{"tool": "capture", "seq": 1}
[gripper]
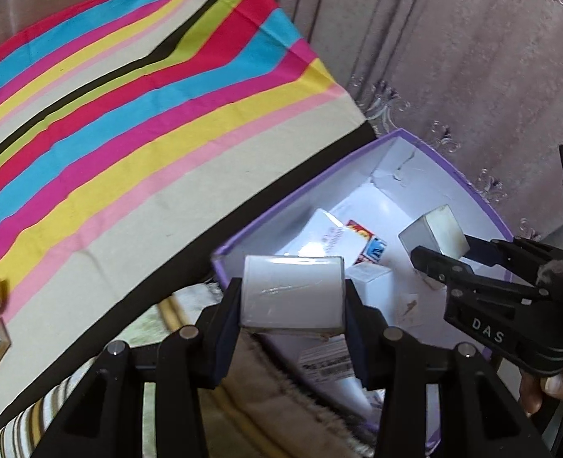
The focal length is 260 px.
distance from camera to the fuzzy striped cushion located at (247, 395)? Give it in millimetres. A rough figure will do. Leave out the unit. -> 119
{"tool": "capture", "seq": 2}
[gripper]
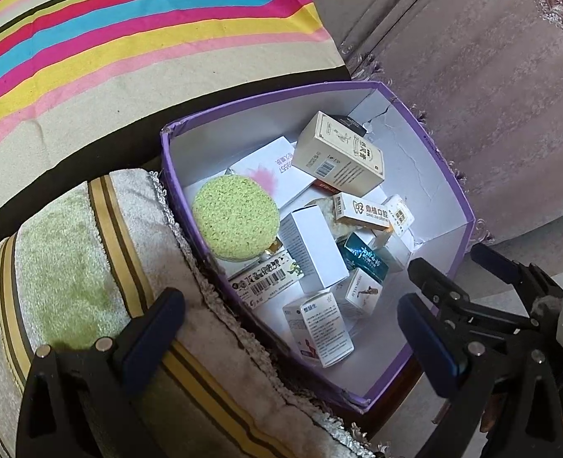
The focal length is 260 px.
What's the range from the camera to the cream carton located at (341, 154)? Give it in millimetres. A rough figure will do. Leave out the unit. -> 251
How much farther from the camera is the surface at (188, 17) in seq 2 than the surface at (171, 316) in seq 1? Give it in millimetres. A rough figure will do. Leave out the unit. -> 63
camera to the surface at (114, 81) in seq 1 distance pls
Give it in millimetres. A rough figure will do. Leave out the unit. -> 295
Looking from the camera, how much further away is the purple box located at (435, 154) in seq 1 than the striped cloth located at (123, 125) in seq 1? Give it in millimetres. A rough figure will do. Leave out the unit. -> 55
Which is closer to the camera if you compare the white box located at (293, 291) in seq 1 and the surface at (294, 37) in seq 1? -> white box located at (293, 291) in seq 1
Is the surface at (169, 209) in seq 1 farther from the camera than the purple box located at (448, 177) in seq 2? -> no
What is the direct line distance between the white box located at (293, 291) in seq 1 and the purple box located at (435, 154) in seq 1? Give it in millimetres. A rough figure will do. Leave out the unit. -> 309
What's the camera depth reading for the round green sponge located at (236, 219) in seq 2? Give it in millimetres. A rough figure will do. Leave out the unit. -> 215
